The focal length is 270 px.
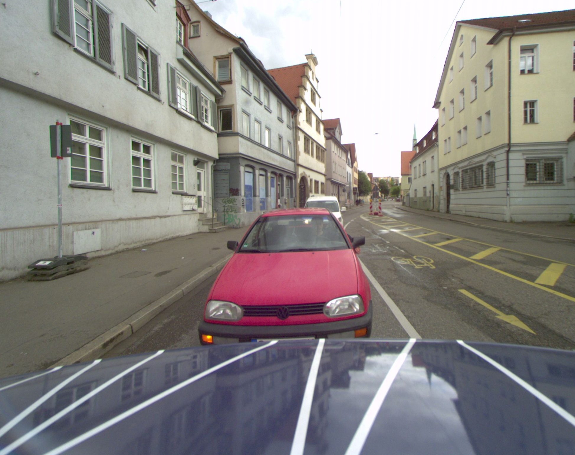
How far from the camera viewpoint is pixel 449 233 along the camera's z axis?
469 inches

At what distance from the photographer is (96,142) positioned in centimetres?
775

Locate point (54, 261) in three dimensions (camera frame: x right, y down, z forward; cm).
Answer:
(-479, 67, 642)

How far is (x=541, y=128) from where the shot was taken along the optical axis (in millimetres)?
12869

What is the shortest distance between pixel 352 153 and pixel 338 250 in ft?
191

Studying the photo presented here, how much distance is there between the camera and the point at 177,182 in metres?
11.2

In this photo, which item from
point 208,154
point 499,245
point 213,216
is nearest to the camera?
point 499,245

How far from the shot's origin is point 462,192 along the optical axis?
19852 mm

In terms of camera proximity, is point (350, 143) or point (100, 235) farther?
point (350, 143)

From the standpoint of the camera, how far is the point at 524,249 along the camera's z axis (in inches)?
308

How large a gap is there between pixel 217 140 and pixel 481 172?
17607 mm

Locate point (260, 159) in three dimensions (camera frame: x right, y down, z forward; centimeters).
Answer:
(-156, -427, 1692)

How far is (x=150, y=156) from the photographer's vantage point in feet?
31.6

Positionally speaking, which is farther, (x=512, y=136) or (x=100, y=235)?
(x=512, y=136)

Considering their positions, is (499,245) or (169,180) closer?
(499,245)

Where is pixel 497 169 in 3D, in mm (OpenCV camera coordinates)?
(12925, -3478, 14656)

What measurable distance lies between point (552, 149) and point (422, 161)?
64.2 feet

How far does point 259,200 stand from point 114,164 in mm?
9172

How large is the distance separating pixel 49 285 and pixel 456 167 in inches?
972

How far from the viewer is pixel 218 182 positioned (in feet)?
49.1

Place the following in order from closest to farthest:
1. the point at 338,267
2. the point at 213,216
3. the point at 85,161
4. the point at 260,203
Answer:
the point at 338,267, the point at 85,161, the point at 213,216, the point at 260,203

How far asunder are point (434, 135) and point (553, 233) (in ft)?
70.0

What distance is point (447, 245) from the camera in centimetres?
874
